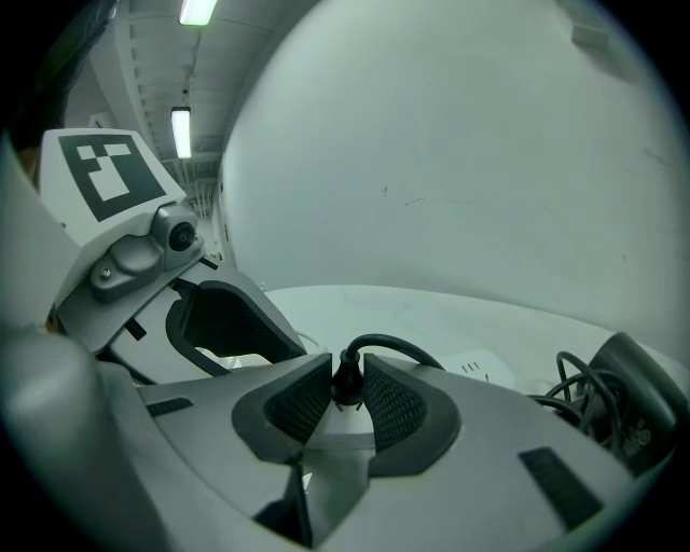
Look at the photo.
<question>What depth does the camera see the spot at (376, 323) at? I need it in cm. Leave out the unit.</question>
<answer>23</answer>
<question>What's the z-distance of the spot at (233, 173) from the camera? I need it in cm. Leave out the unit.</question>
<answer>142</answer>
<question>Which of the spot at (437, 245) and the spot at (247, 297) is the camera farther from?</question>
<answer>spot at (437, 245)</answer>
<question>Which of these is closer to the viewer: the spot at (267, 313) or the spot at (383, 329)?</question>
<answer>spot at (267, 313)</answer>
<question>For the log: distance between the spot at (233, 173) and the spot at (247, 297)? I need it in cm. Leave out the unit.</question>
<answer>209</answer>
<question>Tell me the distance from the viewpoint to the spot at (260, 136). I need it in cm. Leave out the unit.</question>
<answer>77</answer>
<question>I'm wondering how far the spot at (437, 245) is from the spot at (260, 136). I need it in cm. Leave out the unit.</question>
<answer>118</answer>
